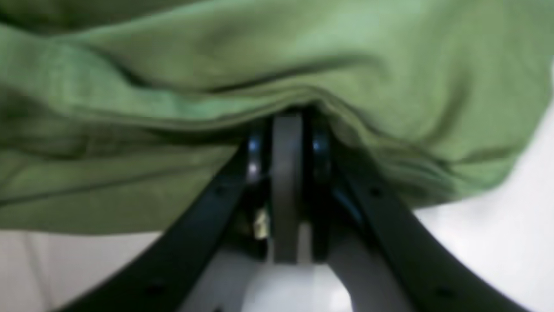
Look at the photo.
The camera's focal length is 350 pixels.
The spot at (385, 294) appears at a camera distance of 6.4 centimeters.
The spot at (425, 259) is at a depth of 6.2 centimeters.
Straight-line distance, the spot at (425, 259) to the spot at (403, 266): 0.5 centimeters.
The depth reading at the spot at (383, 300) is 6.5 centimeters.
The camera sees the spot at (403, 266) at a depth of 6.0 centimeters.
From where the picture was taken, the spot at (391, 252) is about 6.4 centimeters away.
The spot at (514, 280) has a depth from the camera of 14.0 centimeters.
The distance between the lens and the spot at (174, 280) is 6.0 centimeters.
